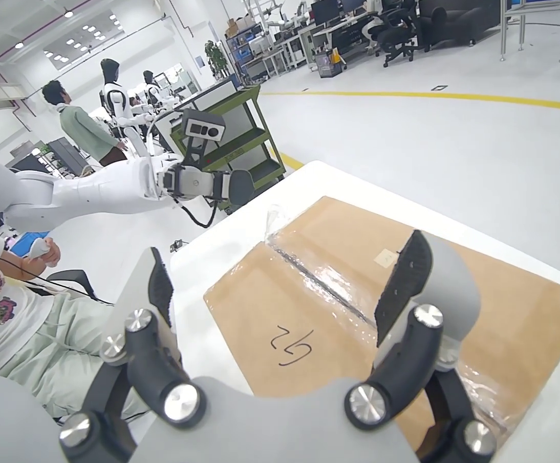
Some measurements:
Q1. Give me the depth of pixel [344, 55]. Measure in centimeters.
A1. about 414.7 cm

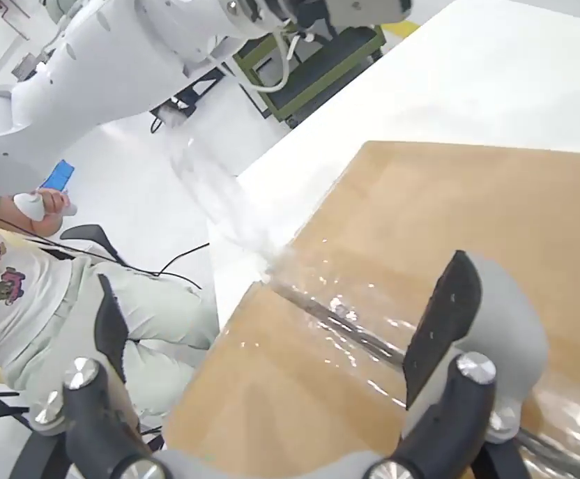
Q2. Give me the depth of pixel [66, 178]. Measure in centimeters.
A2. about 417.7 cm

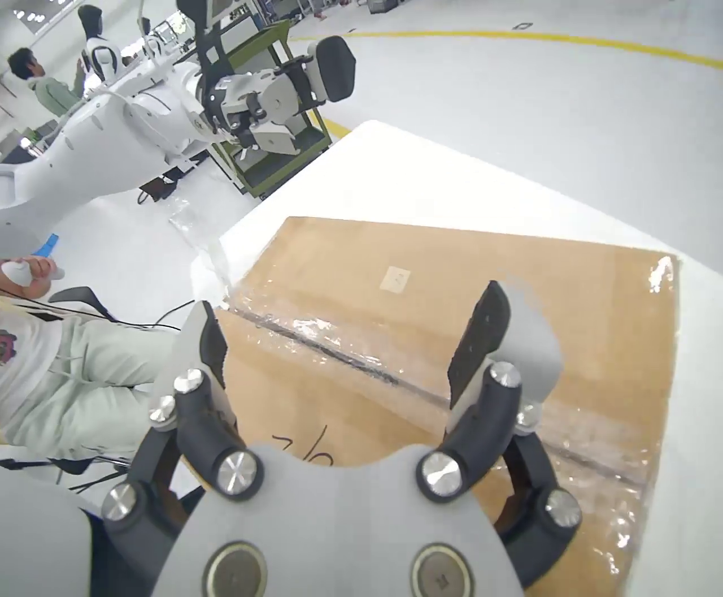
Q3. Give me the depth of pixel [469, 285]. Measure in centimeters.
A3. about 17.0 cm

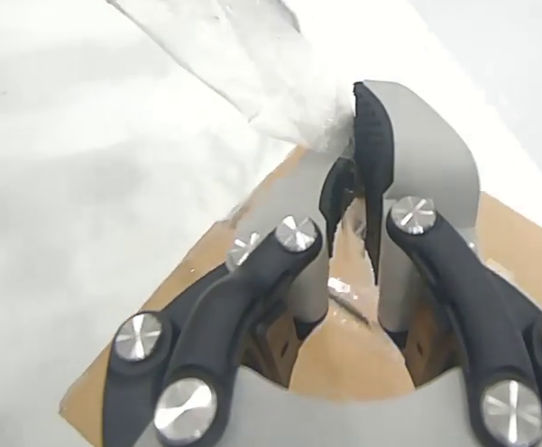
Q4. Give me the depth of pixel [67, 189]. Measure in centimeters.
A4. about 48.0 cm

